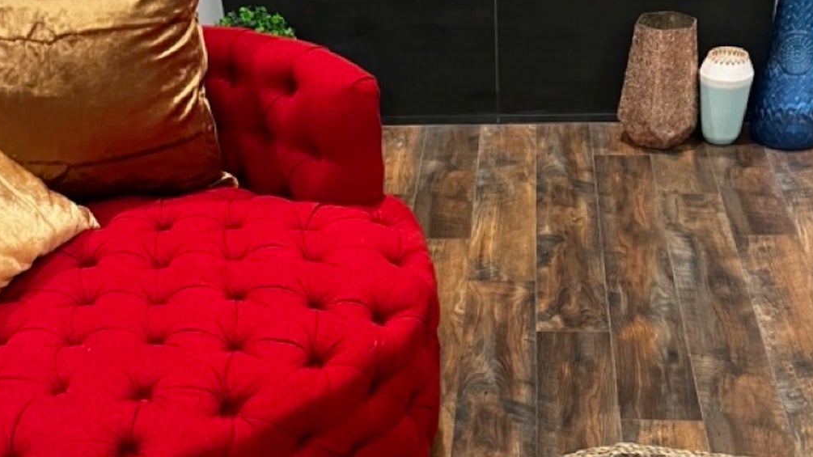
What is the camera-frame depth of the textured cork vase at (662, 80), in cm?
340.0
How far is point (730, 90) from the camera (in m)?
3.42
